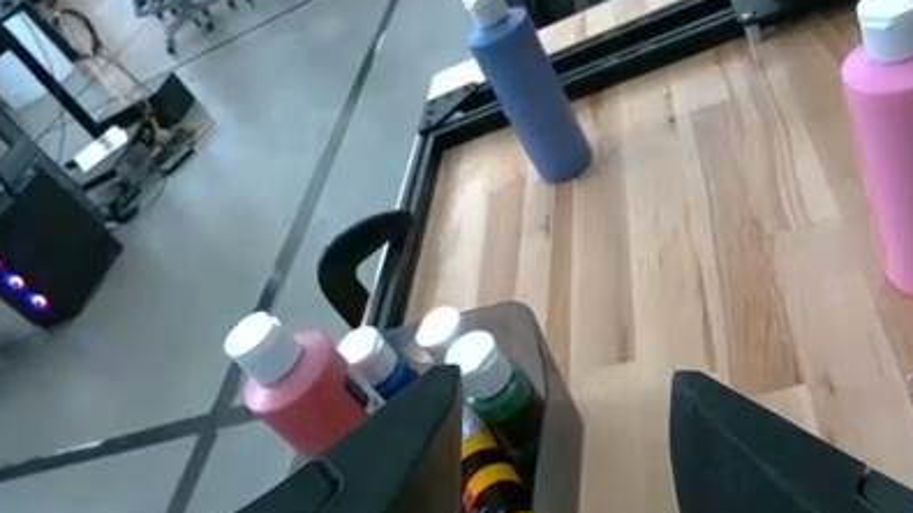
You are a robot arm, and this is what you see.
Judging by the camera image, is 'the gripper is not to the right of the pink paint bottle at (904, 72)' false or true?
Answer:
True
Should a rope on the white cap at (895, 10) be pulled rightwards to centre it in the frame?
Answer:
No
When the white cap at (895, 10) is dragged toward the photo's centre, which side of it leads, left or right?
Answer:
Left
